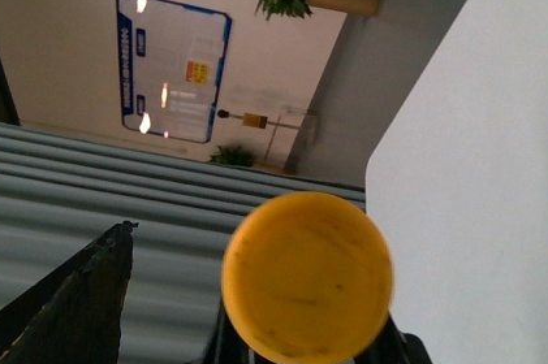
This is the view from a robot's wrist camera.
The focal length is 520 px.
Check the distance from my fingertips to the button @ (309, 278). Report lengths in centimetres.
1.6 centimetres
